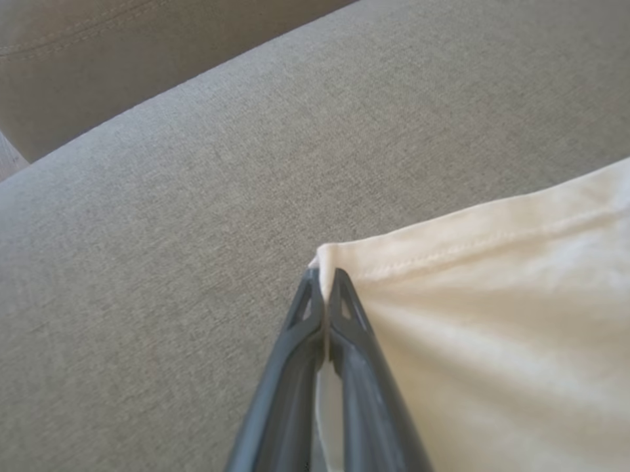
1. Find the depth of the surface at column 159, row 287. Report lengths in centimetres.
10.7 cm
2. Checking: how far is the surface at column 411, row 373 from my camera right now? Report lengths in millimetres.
94 mm
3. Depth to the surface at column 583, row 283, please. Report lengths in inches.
3.9 in
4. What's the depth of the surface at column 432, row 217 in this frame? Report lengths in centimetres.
10.9 cm
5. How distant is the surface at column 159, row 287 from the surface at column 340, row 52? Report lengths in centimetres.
12.5 cm
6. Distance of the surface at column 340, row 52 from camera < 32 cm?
Yes
